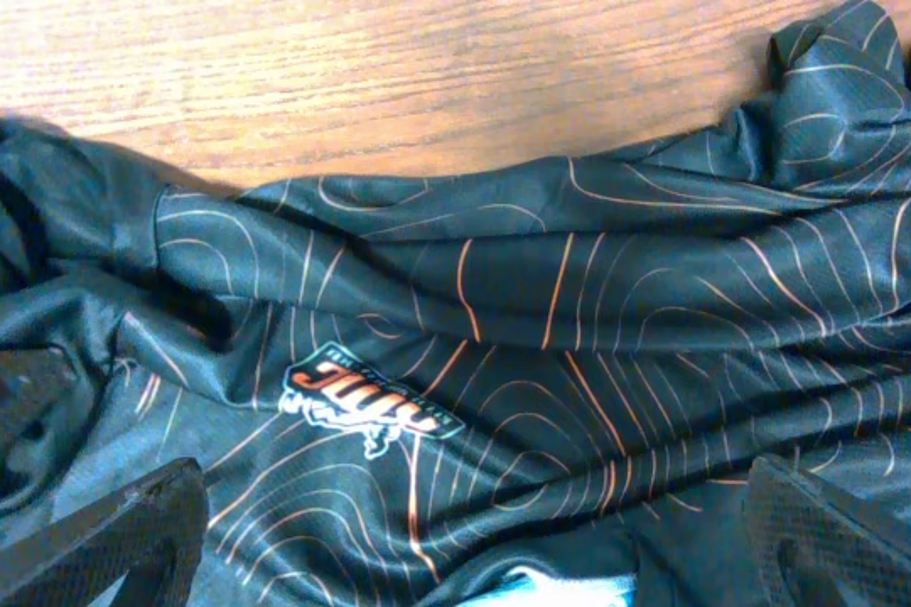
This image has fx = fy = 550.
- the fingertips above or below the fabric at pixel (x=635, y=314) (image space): below
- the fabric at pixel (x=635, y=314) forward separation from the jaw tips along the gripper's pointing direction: 6 in
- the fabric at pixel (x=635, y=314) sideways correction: right 3 in
